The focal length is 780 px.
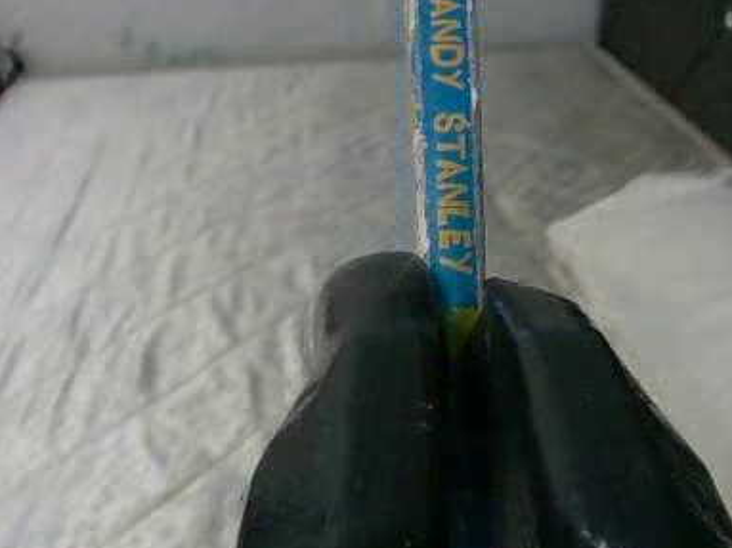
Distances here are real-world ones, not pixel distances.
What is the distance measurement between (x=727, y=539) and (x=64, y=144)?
1.174 m

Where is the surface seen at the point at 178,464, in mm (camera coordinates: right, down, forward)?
(-147, 150, 616)

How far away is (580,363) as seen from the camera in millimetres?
72

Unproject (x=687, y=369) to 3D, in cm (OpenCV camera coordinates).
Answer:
(23.5, 7.0, 55.4)

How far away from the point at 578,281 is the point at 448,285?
668 millimetres

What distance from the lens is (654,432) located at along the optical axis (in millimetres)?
66

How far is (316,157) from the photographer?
1059 millimetres

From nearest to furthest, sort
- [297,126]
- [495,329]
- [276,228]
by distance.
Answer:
[495,329] → [276,228] → [297,126]

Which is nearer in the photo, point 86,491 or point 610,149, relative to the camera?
point 86,491

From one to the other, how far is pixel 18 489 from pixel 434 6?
613mm

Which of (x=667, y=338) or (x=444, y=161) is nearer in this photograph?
(x=444, y=161)

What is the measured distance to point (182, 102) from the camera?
124.9cm

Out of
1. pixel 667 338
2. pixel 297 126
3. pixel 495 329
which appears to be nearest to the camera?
pixel 495 329

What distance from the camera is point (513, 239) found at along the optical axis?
2.859 ft

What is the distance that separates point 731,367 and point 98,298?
23.68 inches

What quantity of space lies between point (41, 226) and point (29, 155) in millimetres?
212

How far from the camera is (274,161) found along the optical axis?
1.052m

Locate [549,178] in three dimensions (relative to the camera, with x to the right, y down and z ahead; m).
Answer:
(0.238, -0.124, 0.985)

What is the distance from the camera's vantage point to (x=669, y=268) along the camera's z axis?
24.35 inches

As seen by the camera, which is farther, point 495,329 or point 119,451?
point 119,451

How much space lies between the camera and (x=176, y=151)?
1.091 m

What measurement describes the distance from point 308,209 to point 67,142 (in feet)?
1.375

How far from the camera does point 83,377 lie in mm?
707
